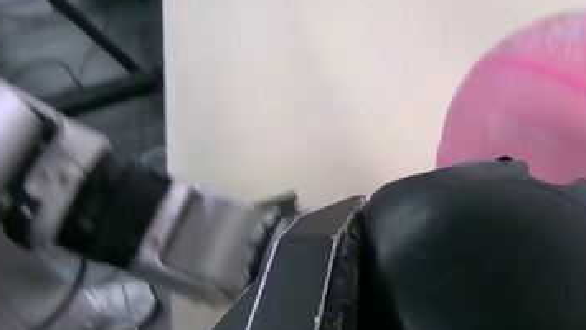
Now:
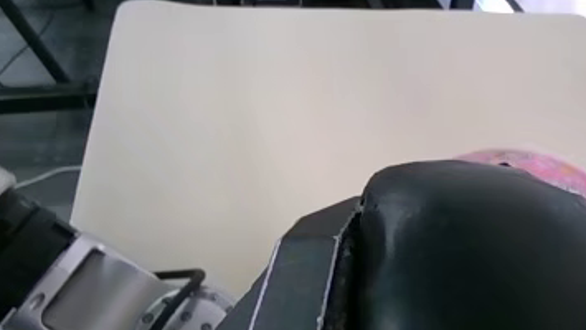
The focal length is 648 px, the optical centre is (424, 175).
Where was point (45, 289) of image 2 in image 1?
[156, 232]
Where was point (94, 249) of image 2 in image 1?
[193, 193]
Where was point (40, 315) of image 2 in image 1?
[158, 257]
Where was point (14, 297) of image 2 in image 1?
[131, 243]
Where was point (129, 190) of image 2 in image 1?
[213, 143]
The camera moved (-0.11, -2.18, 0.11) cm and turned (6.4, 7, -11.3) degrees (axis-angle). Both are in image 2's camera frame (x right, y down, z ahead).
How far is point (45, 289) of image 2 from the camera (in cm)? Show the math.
Same point in image 1: (156, 232)
Lens distortion: small
With the camera's turn undone = (156, 232) rotated by (-6.4, -7, 11.3) degrees = (40, 245)
Parallax in y = 245 - 289 = -44 px
Pixels from centre = 245 - 175 = 70 px
Depth = (focal length × move down - pixels from centre × move ahead) / parallax = (648 × (-2.18) - 70 × 0.11) / (-44) = (-1412.64 - 7.7) / (-44) = -1420.34 / (-44) = 32.3 cm
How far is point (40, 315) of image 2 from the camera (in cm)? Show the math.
Same point in image 1: (158, 257)
Lens distortion: too large to triangulate
Depth by eye ≈ 32.5 cm
